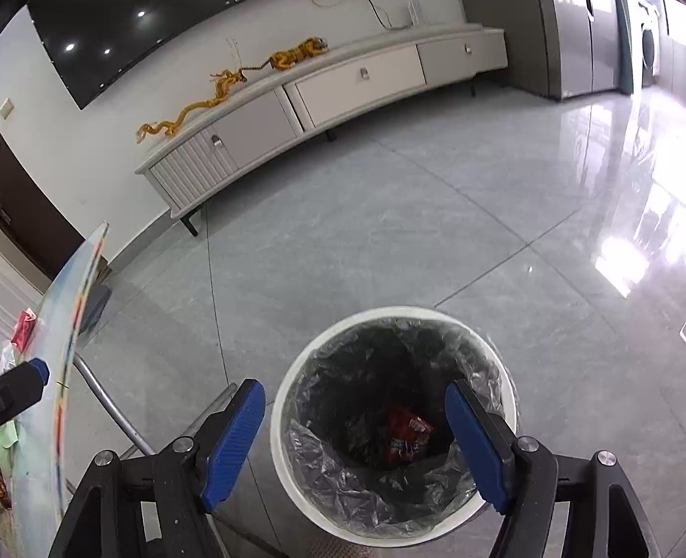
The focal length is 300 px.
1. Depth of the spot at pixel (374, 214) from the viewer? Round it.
87 cm.
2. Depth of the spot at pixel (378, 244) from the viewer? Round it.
79 cm.
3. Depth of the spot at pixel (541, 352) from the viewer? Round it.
47 cm.
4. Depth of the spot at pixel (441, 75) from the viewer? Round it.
111 cm.
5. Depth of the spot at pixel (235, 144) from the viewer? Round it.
103 cm.
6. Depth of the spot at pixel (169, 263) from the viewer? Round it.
115 cm.
